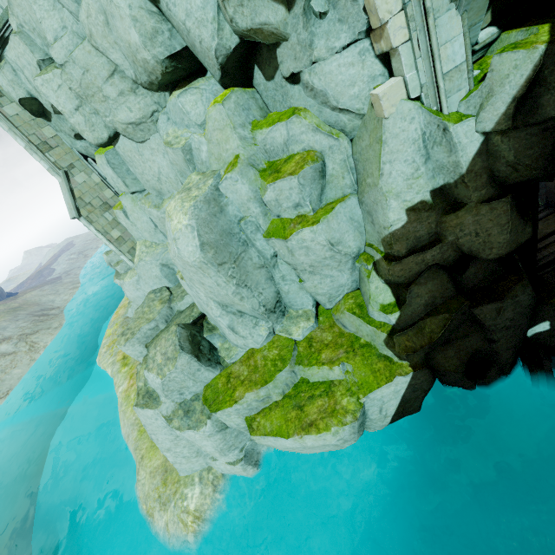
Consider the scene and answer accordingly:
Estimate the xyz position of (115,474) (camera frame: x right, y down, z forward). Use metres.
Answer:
(-8.20, 10.00, 14.07)

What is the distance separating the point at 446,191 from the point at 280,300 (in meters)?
5.50

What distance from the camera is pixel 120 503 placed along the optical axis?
1259 cm

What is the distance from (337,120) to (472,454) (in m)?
9.53

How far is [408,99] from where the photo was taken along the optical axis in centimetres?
509

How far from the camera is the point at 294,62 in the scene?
574cm

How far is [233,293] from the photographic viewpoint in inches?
320

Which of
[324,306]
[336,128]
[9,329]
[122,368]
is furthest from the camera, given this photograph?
[9,329]

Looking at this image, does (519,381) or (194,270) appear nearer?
(194,270)

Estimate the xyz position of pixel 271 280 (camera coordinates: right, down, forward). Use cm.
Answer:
(-18, 10, 891)

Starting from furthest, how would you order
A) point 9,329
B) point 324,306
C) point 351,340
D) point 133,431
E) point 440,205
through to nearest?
point 9,329, point 133,431, point 324,306, point 351,340, point 440,205

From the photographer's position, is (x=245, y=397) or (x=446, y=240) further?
(x=245, y=397)

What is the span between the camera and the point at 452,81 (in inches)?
189

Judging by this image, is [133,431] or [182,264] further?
[133,431]

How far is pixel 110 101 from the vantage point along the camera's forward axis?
855cm

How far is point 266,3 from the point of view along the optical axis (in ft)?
16.2

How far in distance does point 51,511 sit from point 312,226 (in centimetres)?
2304

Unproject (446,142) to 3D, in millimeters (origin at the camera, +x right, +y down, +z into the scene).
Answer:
(3196, -2555, 5258)

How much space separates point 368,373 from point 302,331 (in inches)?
92.2

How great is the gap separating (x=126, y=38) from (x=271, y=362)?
9284mm

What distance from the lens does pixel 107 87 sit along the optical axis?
8.27m

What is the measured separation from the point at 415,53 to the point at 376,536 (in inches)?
436

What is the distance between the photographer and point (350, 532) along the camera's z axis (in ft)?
25.8
